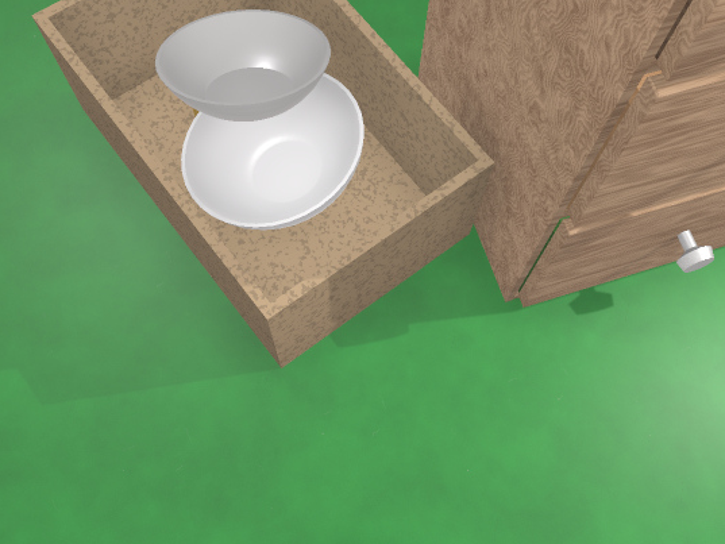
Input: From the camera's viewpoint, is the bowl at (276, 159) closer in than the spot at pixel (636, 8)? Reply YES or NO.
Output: NO
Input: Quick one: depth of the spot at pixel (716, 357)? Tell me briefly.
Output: About 63.3 cm.
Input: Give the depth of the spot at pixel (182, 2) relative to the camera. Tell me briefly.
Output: Somewhere near 67.4 cm.
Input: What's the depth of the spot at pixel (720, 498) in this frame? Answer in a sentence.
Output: The camera is 58.7 cm from the spot at pixel (720, 498).
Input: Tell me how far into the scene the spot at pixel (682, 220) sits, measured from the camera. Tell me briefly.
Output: Close to 55.7 cm.
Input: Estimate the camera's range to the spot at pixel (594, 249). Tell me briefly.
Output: About 55.2 cm.
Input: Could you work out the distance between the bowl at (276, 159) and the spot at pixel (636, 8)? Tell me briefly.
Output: Straight line: 36.8 cm.
